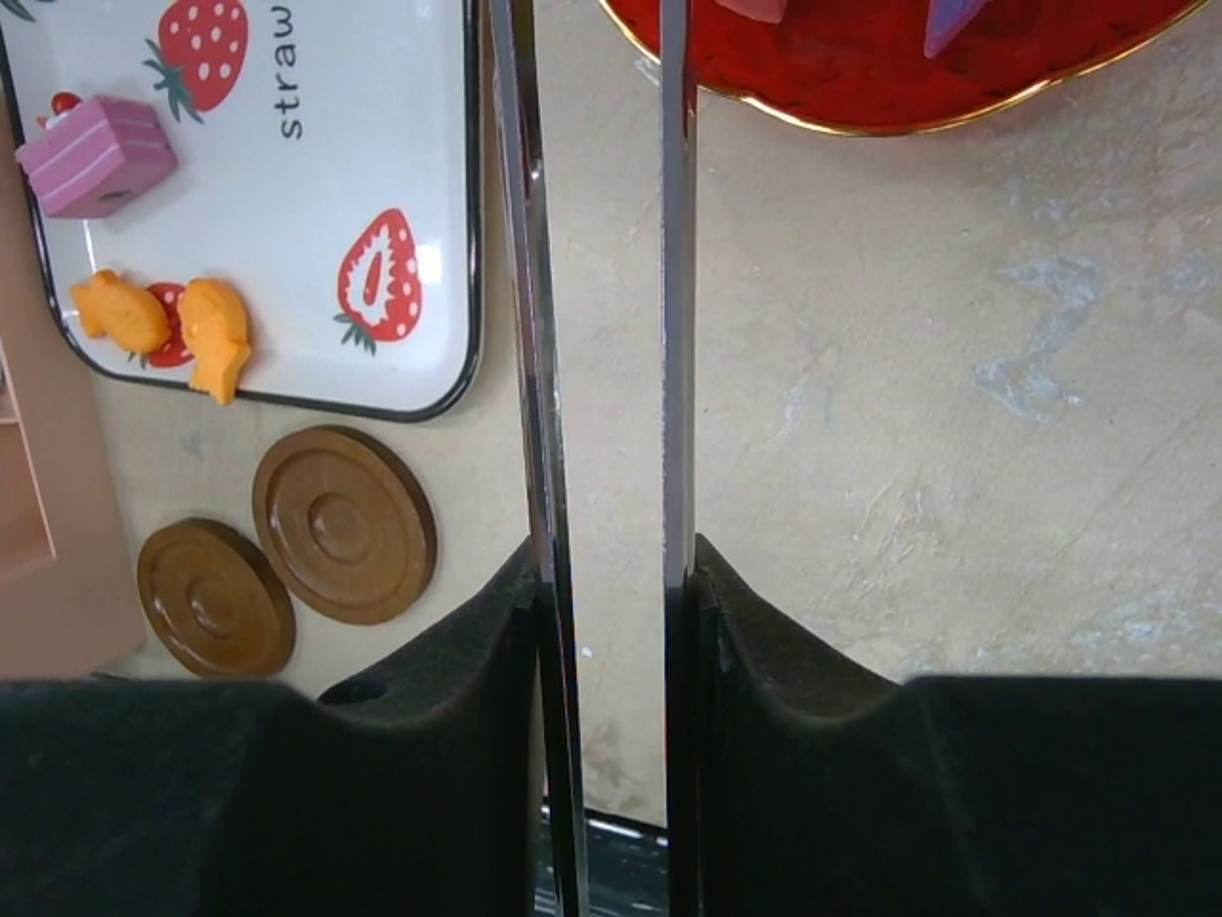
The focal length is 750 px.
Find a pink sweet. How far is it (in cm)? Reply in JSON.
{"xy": [104, 153], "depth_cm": 34.1}
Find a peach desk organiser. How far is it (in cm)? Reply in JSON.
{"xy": [69, 606], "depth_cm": 43.8}
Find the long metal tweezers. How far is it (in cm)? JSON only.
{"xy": [558, 679], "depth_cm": 12.1}
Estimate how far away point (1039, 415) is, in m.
0.274
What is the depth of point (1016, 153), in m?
0.252
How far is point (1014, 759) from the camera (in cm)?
3.2
